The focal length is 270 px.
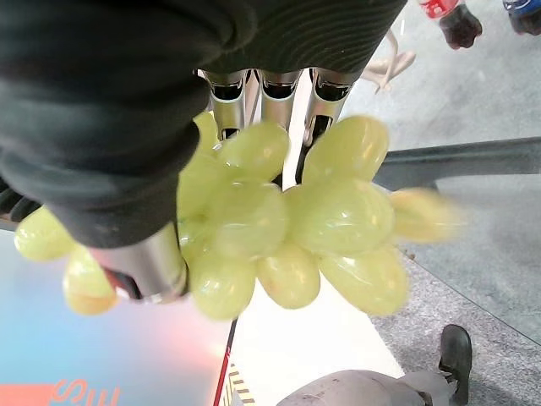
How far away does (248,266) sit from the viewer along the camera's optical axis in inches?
3.44

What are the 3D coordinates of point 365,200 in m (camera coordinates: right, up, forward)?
(0.031, 0.004, 0.075)

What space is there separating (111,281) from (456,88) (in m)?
0.992

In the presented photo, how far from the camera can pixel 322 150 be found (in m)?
0.093

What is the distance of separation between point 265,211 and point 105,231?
0.041 metres

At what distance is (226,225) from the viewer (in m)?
0.080

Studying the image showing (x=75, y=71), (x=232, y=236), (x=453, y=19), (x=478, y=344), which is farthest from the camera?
(x=478, y=344)

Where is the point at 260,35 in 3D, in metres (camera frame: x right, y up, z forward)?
(0.001, 0.046, 0.068)

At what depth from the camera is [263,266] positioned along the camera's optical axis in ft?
0.300

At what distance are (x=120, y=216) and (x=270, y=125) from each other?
63 millimetres

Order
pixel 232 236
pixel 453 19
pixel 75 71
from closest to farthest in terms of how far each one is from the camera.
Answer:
pixel 75 71 < pixel 232 236 < pixel 453 19

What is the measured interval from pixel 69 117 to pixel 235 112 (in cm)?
10.1

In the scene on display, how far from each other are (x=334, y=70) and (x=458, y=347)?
864 millimetres

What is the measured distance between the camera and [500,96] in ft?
2.148

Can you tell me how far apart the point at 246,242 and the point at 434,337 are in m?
0.921

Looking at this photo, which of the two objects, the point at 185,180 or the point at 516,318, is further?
the point at 516,318

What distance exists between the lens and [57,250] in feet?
0.385

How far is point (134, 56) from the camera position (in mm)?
44

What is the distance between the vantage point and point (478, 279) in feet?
2.291

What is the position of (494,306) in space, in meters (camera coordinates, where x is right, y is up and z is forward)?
(0.599, -0.231, 0.661)

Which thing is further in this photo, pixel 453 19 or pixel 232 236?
pixel 453 19

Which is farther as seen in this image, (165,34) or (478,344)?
(478,344)

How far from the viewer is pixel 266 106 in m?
0.131
